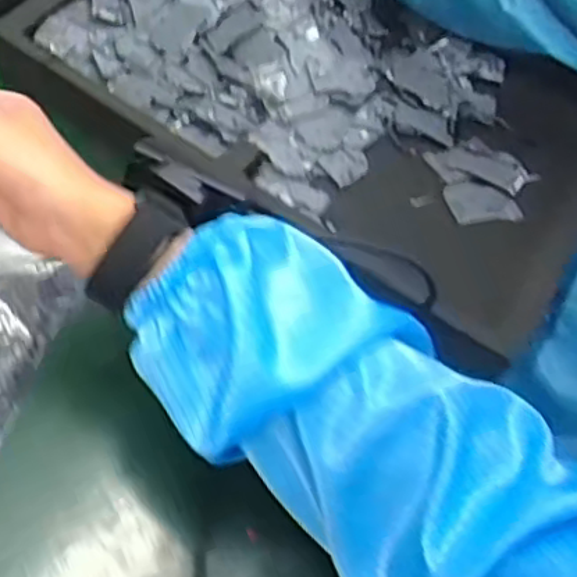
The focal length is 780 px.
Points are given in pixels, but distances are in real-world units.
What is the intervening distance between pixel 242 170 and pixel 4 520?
264 millimetres

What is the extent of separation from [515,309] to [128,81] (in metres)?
0.321

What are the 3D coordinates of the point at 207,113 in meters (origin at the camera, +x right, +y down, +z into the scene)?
(-0.059, -0.128, 0.559)

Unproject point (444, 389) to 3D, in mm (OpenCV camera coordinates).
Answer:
(65, 42, 371)

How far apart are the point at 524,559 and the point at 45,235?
0.817ft

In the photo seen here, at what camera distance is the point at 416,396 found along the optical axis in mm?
366

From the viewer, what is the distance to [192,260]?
0.370m

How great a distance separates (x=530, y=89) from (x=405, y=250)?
0.582 ft

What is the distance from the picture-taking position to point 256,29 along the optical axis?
0.599m

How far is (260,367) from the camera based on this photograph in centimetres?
35.9

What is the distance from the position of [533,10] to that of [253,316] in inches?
12.16

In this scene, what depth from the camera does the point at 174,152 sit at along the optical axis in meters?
0.529

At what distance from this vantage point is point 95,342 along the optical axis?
0.484 m

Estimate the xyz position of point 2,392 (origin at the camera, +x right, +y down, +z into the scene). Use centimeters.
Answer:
(-16.9, 6.1, 44.7)

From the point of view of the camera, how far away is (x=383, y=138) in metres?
0.602

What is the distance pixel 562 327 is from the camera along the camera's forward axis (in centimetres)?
77.4

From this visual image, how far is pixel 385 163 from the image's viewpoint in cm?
59.4
